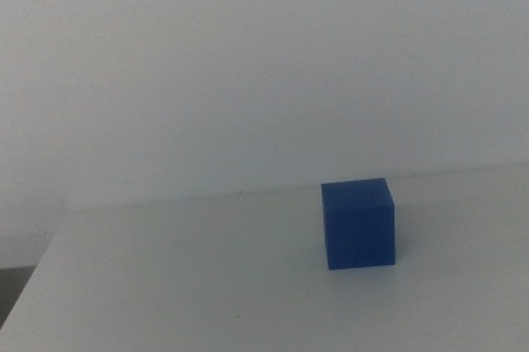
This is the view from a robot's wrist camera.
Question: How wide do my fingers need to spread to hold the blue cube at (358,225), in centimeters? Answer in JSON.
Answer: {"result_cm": 5.3}

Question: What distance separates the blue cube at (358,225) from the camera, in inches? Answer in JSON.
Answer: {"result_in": 19.3}

